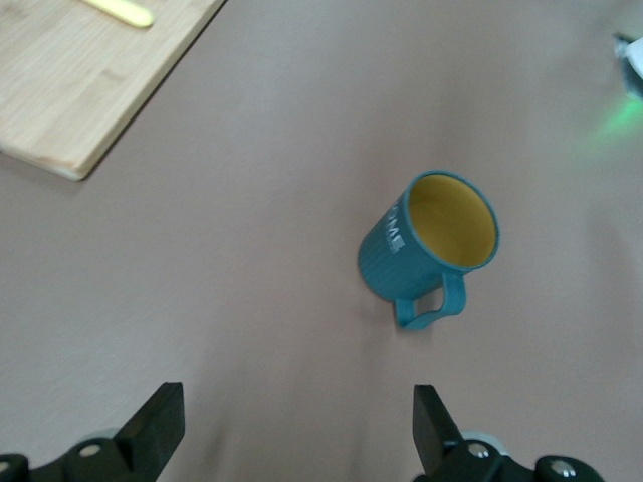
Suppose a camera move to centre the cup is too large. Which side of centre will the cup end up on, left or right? left
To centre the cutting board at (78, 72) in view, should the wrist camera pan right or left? left
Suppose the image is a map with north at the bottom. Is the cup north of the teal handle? no
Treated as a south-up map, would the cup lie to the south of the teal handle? yes
